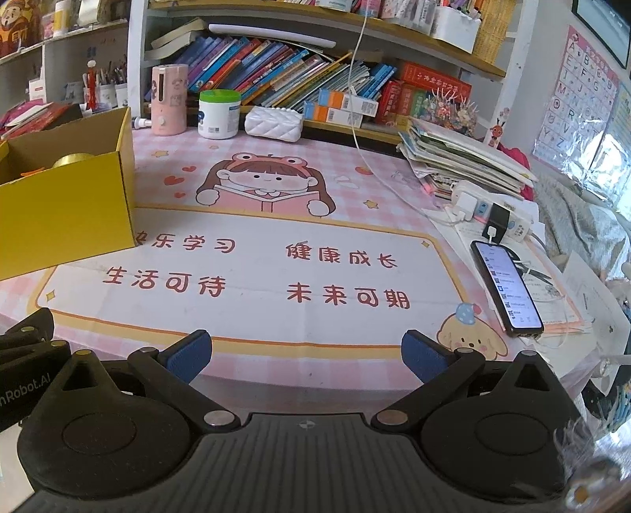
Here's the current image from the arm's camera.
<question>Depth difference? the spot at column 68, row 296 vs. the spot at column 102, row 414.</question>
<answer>Taking the spot at column 102, row 414 as the reference, the spot at column 68, row 296 is farther away by 18.4 centimetres.</answer>
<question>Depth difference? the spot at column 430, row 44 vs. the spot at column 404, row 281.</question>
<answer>Taking the spot at column 404, row 281 as the reference, the spot at column 430, row 44 is farther away by 18.0 centimetres.</answer>
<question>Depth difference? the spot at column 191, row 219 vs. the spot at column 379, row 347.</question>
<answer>Taking the spot at column 379, row 347 as the reference, the spot at column 191, row 219 is farther away by 9.5 centimetres.</answer>
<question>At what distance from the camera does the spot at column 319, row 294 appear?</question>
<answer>Along the camera's viewing axis, the spot at column 319, row 294 is 30.4 centimetres out.</answer>
